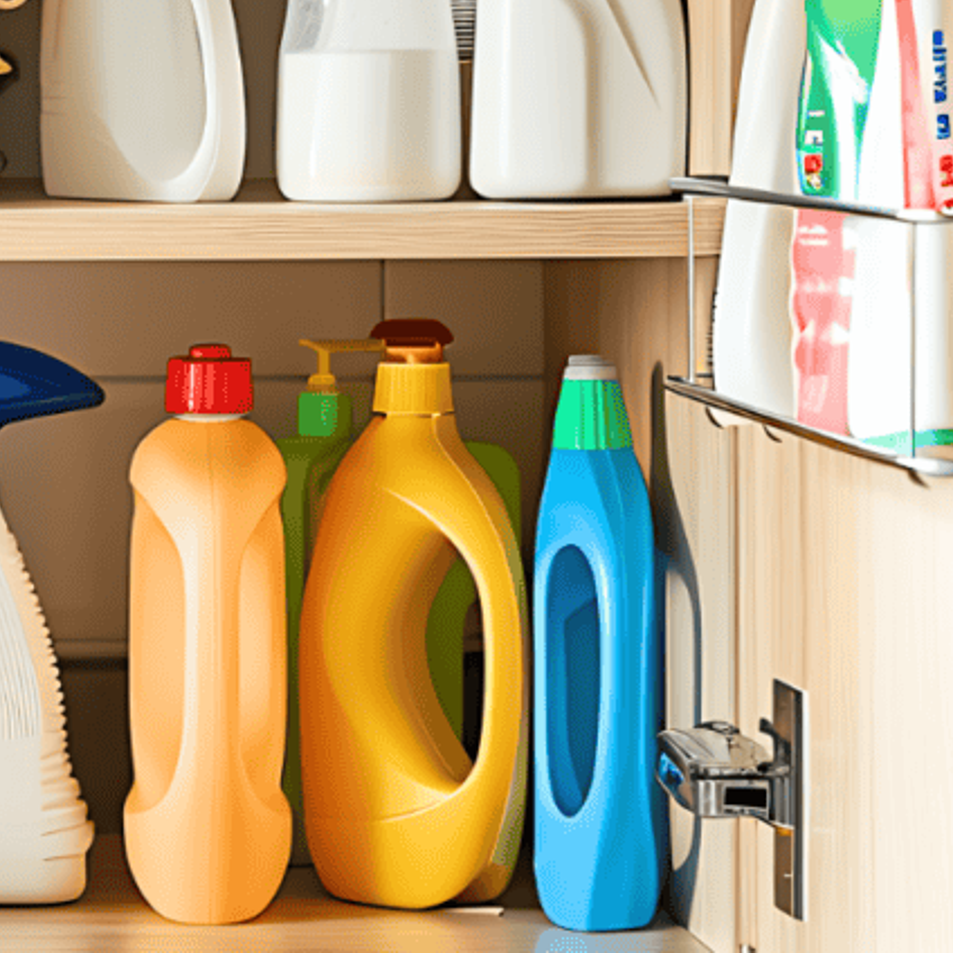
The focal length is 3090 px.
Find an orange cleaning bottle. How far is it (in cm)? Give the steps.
Pixel: (205, 650)
Edge pixels: (205, 345), (205, 922)
Size in pixels = 922 - 345 = 577 px
Real size ~ 28.0 cm
Distance = focal length * real size / size in pixels = 3090 * 28.0 / 577 = 149.9 cm
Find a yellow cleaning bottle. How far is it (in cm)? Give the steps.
Pixel: (380, 661)
Edge pixels: (410, 338), (410, 904)
Size in pixels = 904 - 338 = 566 px
Real size ~ 28.3 cm
Distance = focal length * real size / size in pixels = 3090 * 28.3 / 566 = 154.5 cm
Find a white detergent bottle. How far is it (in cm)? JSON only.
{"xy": [922, 176], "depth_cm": 114.2}
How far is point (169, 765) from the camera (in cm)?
150.9
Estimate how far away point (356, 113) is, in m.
1.48
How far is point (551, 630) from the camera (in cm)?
153.7
